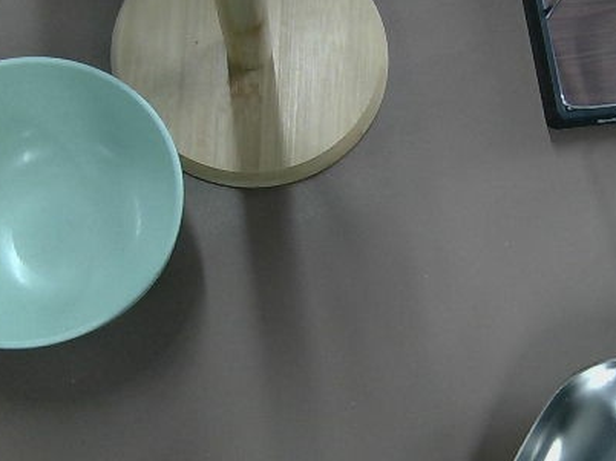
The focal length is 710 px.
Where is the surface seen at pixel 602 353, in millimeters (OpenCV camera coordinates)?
(156, 65, 362)

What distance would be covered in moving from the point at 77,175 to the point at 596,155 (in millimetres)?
280

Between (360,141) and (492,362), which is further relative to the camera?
(360,141)

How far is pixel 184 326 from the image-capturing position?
367 mm

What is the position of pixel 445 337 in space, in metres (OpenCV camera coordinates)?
(0.072, 0.056, 0.364)

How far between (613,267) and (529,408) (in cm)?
9.1

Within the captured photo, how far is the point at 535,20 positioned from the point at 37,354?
12.65 inches

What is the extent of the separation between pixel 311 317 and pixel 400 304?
0.155 feet

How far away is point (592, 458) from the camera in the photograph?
328 millimetres

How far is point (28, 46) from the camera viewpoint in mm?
404

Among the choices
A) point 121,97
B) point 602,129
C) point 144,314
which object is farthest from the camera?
point 602,129

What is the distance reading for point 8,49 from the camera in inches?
15.88

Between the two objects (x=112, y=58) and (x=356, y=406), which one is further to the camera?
(x=112, y=58)

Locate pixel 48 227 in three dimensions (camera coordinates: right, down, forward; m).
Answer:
(-0.130, -0.001, 0.370)

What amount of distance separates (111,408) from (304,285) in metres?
0.113

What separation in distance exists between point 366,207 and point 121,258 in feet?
0.421

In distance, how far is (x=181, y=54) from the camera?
0.392m

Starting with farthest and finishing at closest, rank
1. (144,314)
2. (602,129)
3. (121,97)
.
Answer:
(602,129), (144,314), (121,97)

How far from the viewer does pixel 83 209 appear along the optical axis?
1.222 ft

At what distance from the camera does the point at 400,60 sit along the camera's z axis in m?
0.402

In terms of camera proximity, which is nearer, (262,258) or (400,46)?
(262,258)

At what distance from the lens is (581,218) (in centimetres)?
38.0

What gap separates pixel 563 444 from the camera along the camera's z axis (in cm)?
32.9
